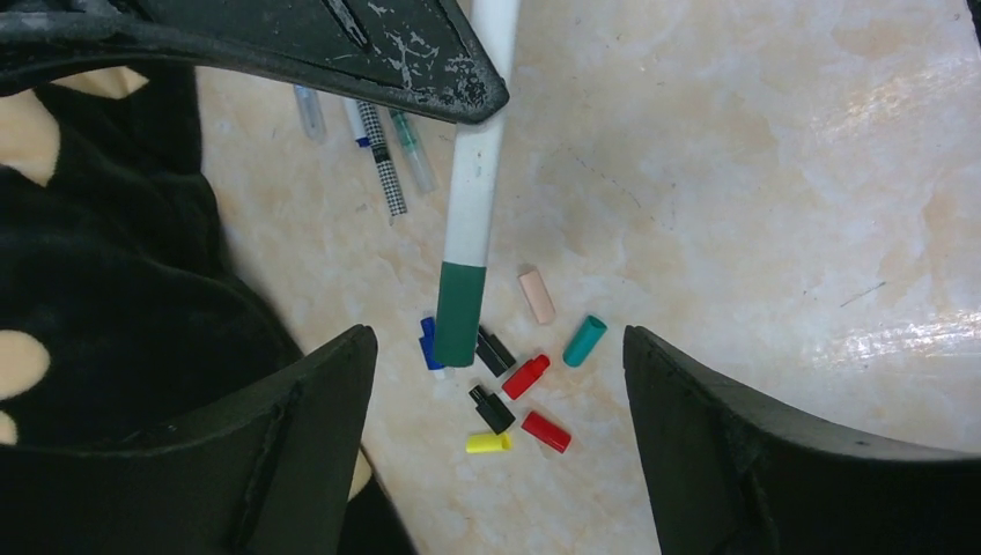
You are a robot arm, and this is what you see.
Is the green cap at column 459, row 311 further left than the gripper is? yes
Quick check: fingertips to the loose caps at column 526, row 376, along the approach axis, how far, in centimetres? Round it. 7 centimetres.
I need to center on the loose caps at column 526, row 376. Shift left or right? Confirmed: right.
